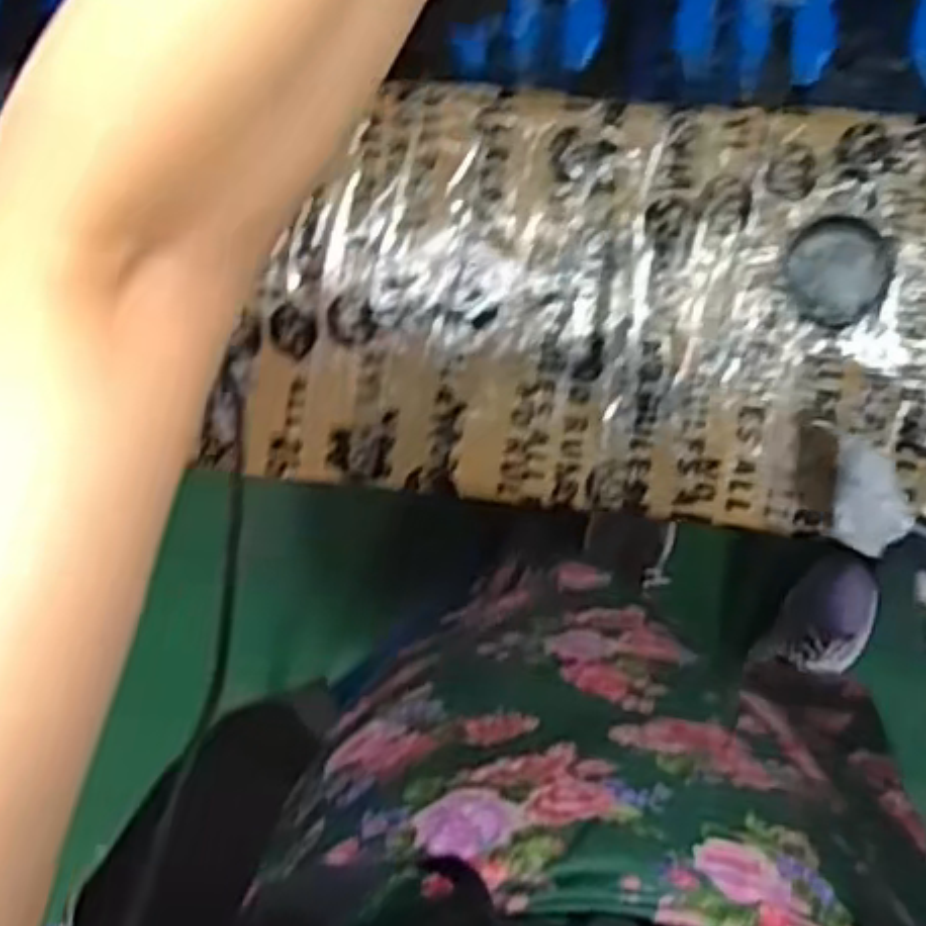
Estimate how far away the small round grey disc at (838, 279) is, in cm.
65.9
